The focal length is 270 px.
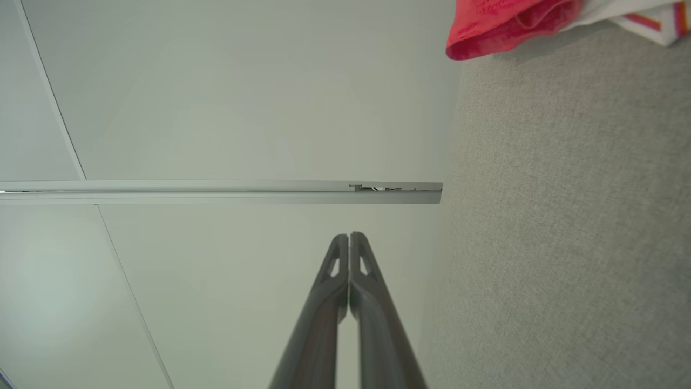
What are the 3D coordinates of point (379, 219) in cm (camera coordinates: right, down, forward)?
(11.0, 1.3, 79.8)

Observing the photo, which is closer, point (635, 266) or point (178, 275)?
point (635, 266)

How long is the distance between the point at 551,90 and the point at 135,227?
993 millimetres

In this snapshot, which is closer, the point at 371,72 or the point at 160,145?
the point at 371,72

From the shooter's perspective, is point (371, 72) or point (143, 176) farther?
point (143, 176)

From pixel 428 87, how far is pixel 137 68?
0.71m

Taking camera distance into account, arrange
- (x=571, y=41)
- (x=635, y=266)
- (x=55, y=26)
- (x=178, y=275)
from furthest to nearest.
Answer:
1. (x=178, y=275)
2. (x=55, y=26)
3. (x=571, y=41)
4. (x=635, y=266)

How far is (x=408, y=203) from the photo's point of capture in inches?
30.64

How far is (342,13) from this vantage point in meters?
0.58

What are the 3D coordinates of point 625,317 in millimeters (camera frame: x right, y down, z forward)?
(142, 52, 125)

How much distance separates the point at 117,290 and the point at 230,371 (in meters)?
0.52

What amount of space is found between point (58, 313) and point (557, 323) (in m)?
1.41

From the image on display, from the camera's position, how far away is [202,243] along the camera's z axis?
82.3cm

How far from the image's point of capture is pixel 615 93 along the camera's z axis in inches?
5.21

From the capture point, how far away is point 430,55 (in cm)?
61.4

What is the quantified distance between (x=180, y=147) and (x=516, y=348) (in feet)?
2.70

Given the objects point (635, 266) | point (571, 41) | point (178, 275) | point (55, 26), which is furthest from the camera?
point (178, 275)

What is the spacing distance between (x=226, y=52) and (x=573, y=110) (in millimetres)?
698

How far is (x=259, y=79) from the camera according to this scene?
64.3 centimetres

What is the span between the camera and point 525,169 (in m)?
0.20

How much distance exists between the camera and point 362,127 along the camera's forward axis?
0.69m

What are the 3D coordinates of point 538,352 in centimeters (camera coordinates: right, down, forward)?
(13.9, 9.8, 18.3)

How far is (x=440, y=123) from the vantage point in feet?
2.22
